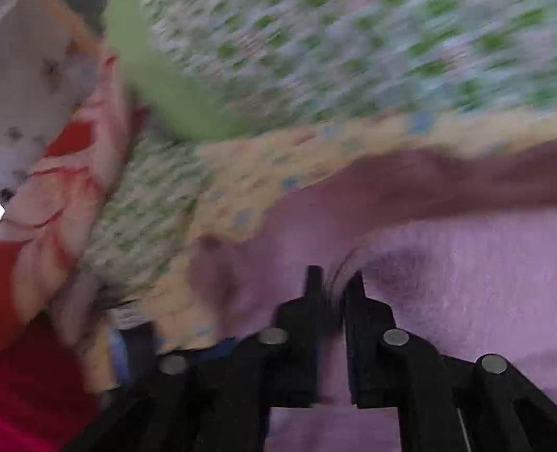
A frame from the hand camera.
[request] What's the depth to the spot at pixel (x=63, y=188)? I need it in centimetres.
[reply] In this image, the depth of the spot at pixel (x=63, y=188) is roughly 60.4 centimeters.
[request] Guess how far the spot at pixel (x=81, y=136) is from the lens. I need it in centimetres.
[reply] The distance between the camera and the spot at pixel (x=81, y=136) comes out to 65.3 centimeters.
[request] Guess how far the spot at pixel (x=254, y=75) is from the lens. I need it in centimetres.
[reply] The depth at the spot at pixel (x=254, y=75) is 42.2 centimeters.
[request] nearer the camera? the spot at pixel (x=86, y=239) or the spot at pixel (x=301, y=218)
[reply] Between the spot at pixel (x=86, y=239) and the spot at pixel (x=301, y=218), the lens is nearest to the spot at pixel (x=301, y=218).
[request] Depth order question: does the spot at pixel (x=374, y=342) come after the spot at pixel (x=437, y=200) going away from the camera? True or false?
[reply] False.
